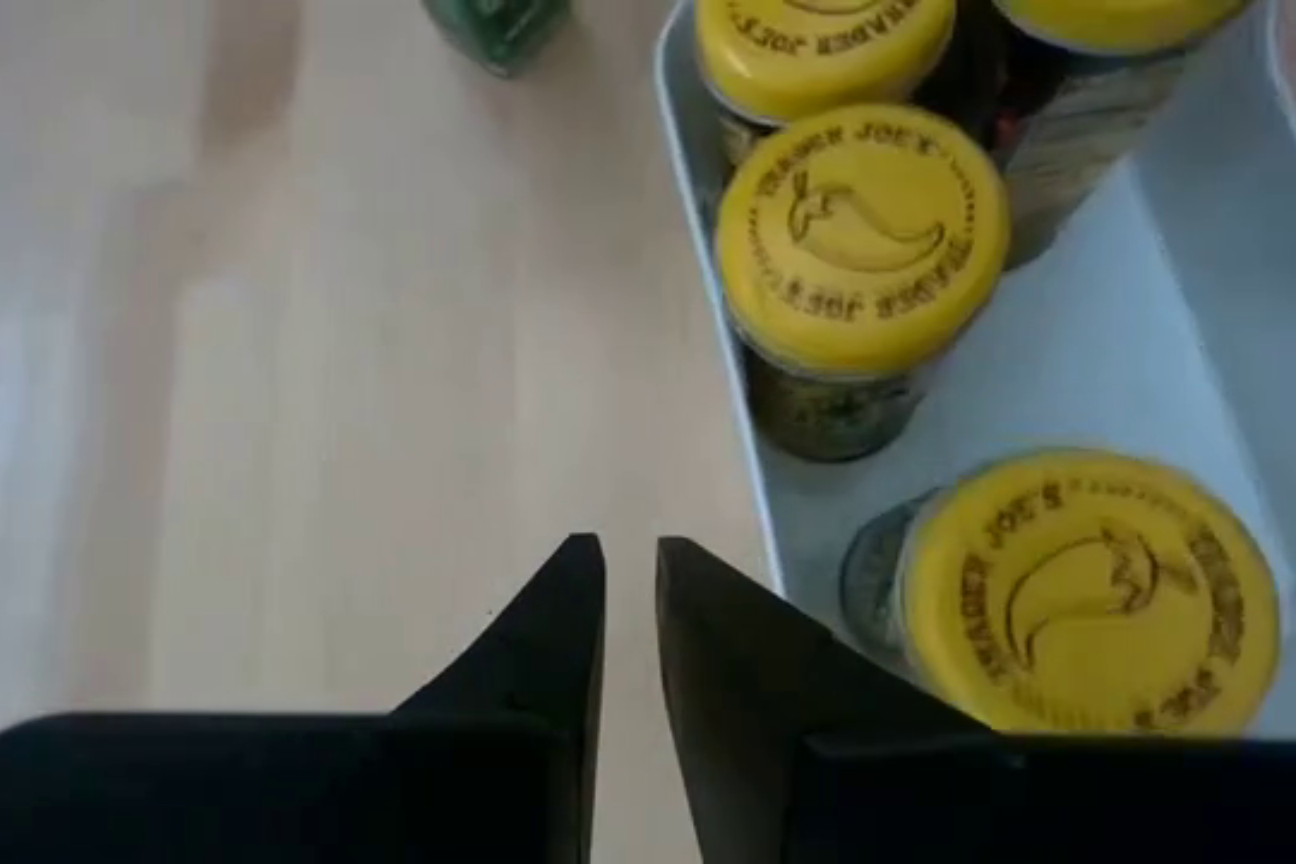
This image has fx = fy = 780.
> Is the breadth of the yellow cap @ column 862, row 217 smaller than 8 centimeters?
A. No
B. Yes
B. Yes
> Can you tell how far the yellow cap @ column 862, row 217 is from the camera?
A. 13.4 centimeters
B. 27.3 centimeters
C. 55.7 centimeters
A. 13.4 centimeters
